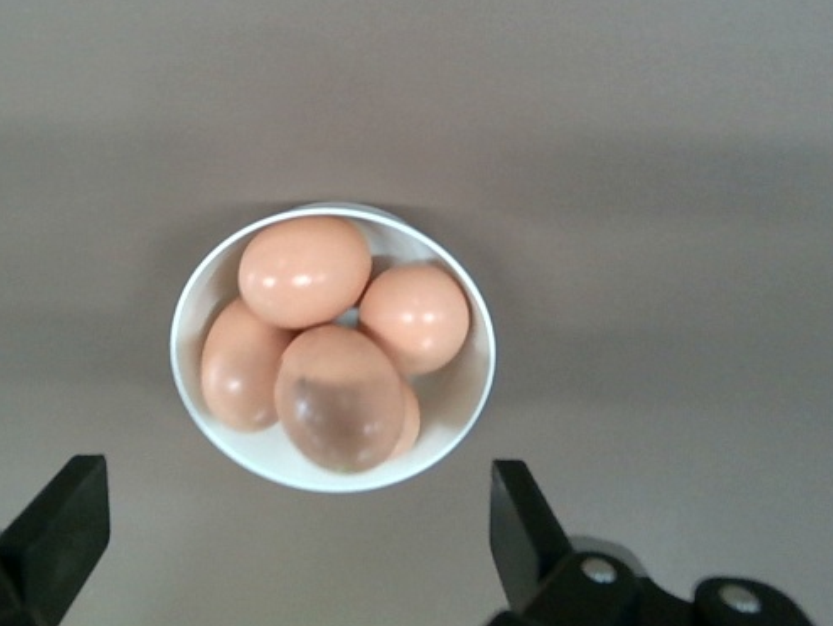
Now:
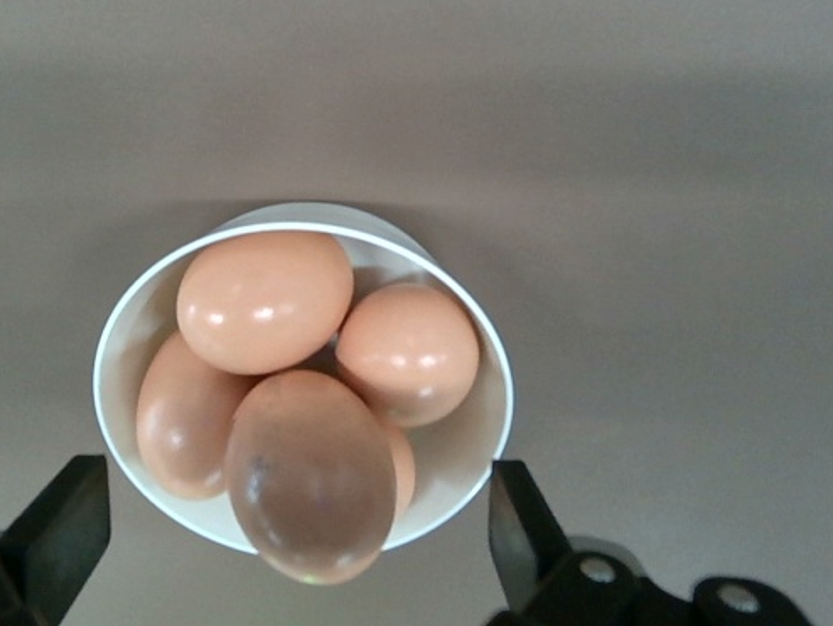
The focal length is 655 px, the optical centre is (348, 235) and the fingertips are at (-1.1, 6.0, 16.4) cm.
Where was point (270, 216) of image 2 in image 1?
[308, 207]
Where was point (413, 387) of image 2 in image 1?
[418, 338]
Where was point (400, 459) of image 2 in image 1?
[407, 402]
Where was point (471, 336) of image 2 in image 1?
[463, 303]
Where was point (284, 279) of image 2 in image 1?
[319, 254]
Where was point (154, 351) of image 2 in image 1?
[214, 319]
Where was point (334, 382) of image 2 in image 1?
[357, 334]
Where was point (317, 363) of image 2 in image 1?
[344, 322]
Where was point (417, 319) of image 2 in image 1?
[421, 286]
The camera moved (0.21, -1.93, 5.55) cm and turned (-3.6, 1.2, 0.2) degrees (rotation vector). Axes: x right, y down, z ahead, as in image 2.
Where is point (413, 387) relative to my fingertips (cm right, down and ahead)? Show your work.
Same point in image 1: (418, 338)
Lens distortion: small
With the camera's turn undone = (418, 338) rotated by (3.6, -1.2, -0.2) degrees = (404, 296)
Disparity in y = 296 - 387 = -91 px
Pixels from centre = 296 - 235 = 61 px
Depth = (focal length * move down - pixels from centre * move ahead) / disparity = (655 * (-1.93) - 61 * 5.55) / (-91) = (-1264.15 - 338.55) / (-91) = -1602.7 / (-91) = 17.6 cm
Right of the camera = (x - centre x) * depth / focal length = (413 - 348) * 17.6 / 655 = 1.7 cm
Down from the camera = (y - centre y) * depth / focal length = (387 - 235) * 17.6 / 655 = 4.1 cm
Offset = (right, down, depth) - fingertips = (1.7, 4.1, 17.6) - (-1.1, 6.0, 16.4) = (2.8, -1.9, 1.2) cm
Is that point where the fingertips would close? maybe
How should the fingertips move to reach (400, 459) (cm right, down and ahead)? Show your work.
Same point in image 1: (407, 402)
Lens distortion: small
With the camera's turn undone = (407, 402) rotated by (3.6, -1.2, -0.2) degrees = (393, 358)
Disparity in y = 358 - 459 = -101 px
Pixels from centre = 358 - 235 = 123 px
Depth = (focal length * move down - pixels from centre * move ahead) / disparity = (655 * (-1.93) - 123 * 5.55) / (-101) = (-1264.15 - 682.65) / (-101) = -1946.8 / (-101) = 19.3 cm
Right of the camera = (x - centre x) * depth / focal length = (400 - 348) * 19.3 / 655 = 1.5 cm
Down from the camera = (y - centre y) * depth / focal length = (459 - 235) * 19.3 / 655 = 6.6 cm
Offset = (right, down, depth) - fingertips = (1.5, 6.6, 19.3) - (-1.1, 6.0, 16.4) = (2.6, 0.6, 2.9) cm
Is that point where the fingertips would close? no
